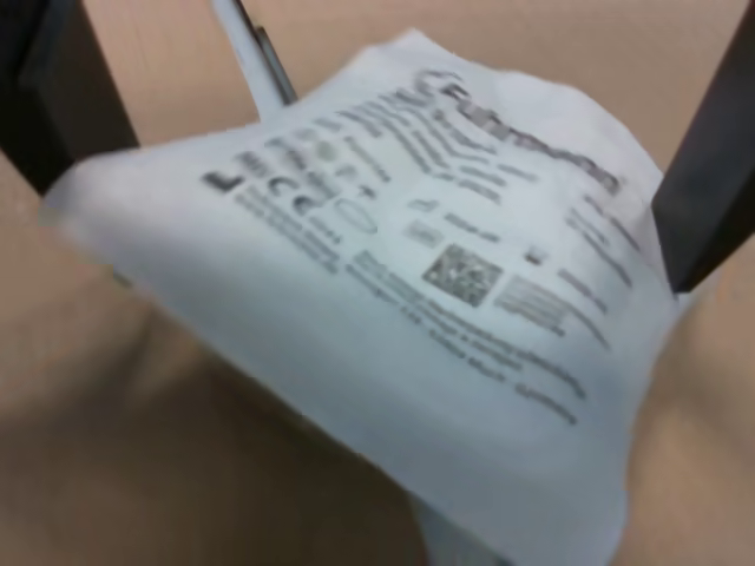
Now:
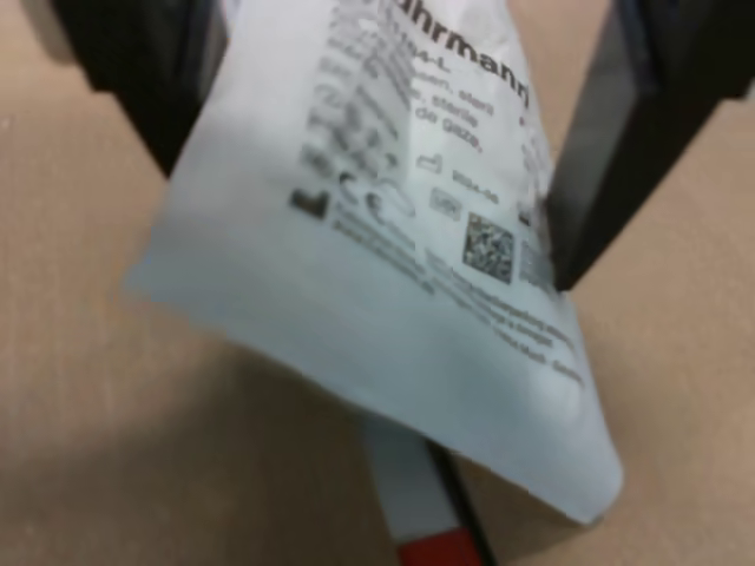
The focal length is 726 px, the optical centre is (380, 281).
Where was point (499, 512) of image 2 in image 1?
out of view
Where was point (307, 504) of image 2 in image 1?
out of view
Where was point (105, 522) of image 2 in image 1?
out of view
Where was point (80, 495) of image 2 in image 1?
out of view
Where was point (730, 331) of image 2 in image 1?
out of view
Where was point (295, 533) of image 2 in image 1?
out of view
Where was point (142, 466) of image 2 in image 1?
out of view
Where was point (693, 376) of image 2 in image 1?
out of view
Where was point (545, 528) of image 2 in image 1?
out of view
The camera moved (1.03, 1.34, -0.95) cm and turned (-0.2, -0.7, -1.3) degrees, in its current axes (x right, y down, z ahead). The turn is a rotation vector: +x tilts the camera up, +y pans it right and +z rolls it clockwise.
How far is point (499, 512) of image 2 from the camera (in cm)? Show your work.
Match in image 1: out of view, so can't triangulate
Depth ~ 10.5 cm
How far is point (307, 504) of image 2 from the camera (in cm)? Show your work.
Match in image 1: out of view, so can't triangulate
Depth ~ 10.2 cm
